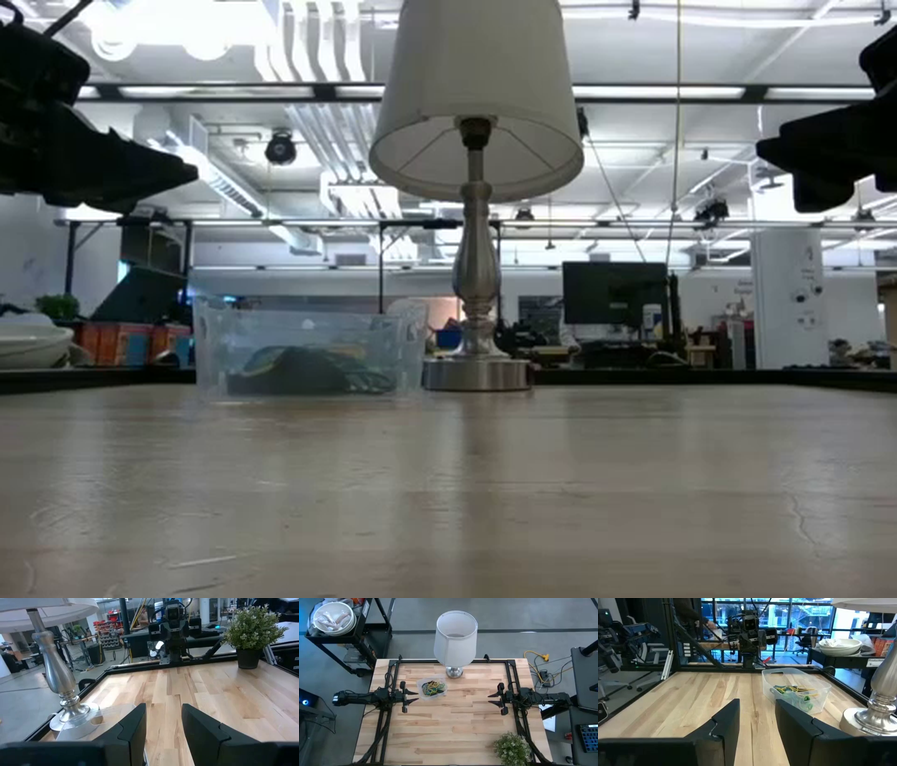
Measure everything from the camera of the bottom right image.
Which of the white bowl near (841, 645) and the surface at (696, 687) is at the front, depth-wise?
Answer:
Closer: the surface at (696, 687)
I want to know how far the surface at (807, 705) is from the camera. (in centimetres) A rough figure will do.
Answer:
42 centimetres, roughly.
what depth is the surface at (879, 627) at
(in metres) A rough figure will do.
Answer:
The depth is 3.41 metres.
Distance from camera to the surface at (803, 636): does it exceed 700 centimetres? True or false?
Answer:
False.
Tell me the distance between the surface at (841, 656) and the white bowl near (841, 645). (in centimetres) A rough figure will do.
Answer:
The distance is about 12 centimetres.
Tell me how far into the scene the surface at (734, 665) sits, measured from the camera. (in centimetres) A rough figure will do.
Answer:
It's roughly 84 centimetres from the lens.
